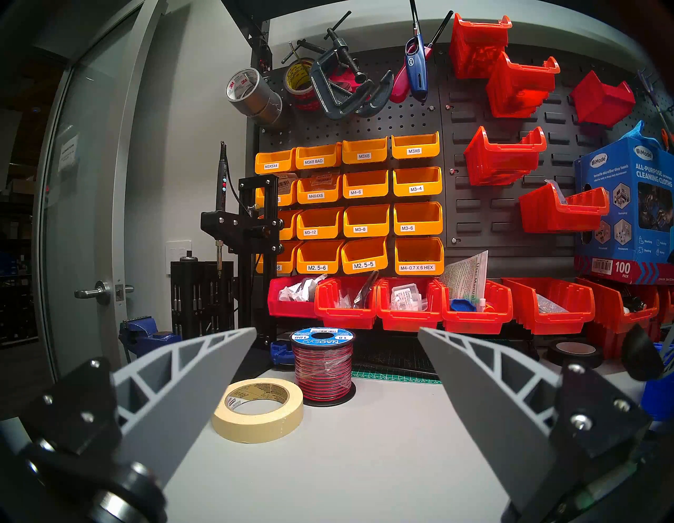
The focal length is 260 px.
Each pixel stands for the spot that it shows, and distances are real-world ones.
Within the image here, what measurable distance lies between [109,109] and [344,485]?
51.85 inches

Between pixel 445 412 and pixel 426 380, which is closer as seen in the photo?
pixel 445 412

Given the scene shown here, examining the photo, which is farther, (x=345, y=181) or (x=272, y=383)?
(x=345, y=181)

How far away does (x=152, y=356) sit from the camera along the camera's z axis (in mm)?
72

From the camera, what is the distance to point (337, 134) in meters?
0.60

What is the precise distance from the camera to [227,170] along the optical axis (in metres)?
0.43

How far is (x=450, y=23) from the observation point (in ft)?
2.04

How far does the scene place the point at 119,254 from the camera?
79.5 centimetres

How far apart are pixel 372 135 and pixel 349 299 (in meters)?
0.38

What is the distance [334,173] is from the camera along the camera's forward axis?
550mm

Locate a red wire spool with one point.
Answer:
(322, 362)

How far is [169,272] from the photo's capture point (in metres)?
0.89

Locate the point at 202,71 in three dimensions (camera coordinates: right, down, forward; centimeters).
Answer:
(-50.8, -72.6, 84.2)

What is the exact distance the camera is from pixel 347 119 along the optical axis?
59.5 centimetres

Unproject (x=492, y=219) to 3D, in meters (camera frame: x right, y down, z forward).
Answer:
(0.333, -0.090, 0.517)

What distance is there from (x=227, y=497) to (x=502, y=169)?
1.821 ft

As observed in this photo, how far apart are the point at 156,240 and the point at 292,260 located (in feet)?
2.25

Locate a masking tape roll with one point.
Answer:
(259, 409)

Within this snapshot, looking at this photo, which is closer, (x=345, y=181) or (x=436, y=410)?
(x=436, y=410)
